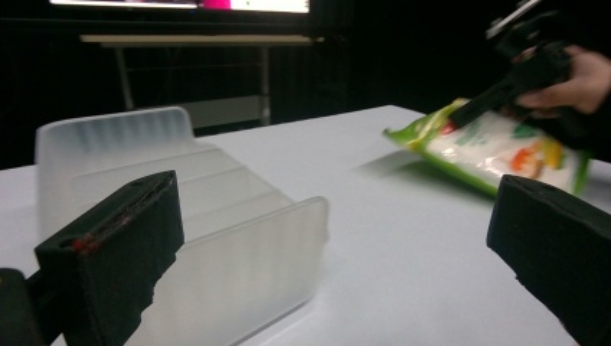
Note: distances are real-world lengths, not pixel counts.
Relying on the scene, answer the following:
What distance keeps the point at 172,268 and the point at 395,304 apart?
15.8cm

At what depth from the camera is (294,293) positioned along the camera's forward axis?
0.648ft

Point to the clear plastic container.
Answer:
(250, 265)

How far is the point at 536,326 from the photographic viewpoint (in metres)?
0.208

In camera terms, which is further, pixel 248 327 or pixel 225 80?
pixel 225 80

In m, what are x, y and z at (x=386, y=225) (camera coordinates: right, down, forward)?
(0.080, 0.051, 0.309)

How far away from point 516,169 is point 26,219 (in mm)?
525

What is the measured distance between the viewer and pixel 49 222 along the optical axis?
0.508 feet

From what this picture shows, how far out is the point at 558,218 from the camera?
0.206ft

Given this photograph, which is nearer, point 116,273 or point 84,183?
point 116,273

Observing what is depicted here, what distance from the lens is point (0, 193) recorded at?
34.3cm

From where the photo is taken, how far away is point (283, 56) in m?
2.404

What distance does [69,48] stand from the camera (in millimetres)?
1403

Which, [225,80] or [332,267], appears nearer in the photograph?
[332,267]

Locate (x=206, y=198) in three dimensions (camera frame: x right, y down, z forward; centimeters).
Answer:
(-8.2, 2.0, 25.8)

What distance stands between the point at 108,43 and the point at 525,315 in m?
1.424

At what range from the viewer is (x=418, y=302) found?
0.733 feet

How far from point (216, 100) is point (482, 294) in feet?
6.020
